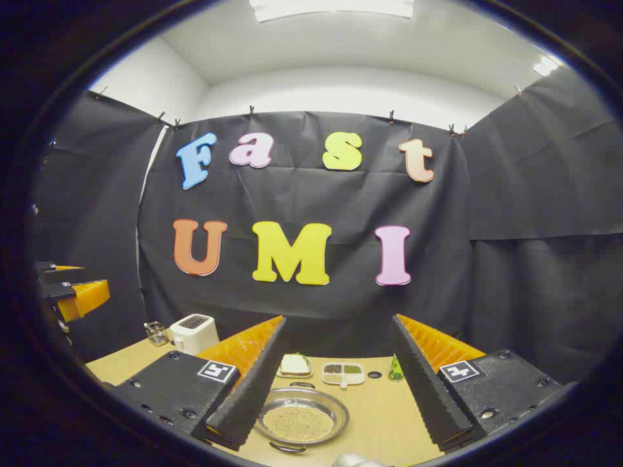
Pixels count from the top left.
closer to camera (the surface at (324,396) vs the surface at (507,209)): the surface at (324,396)
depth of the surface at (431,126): 37.1 in
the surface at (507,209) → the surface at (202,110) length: 74.5 in
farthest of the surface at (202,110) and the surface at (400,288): the surface at (202,110)
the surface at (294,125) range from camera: 40.2 in
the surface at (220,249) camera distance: 35.8 in
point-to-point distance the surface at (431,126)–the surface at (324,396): 60.1 in
